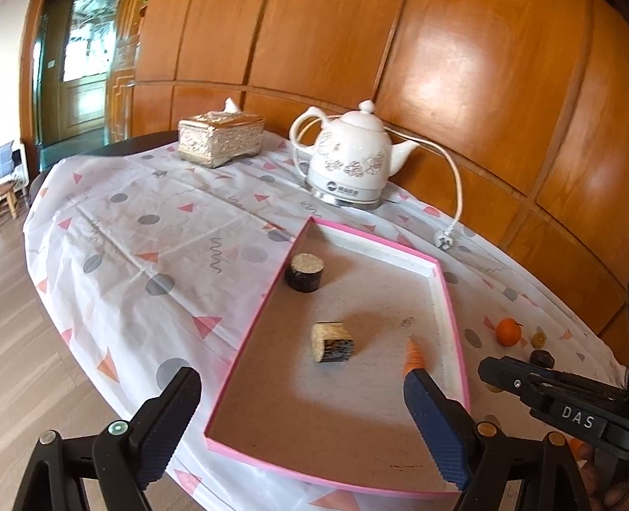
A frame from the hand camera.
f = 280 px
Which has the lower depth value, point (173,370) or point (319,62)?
Point (173,370).
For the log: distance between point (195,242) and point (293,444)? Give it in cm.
25.4 cm.
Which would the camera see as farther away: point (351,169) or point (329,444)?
Point (351,169).
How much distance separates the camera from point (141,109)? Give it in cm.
96.2 cm.
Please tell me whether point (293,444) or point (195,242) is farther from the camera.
Point (195,242).
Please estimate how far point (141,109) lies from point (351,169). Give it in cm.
111.4 cm.
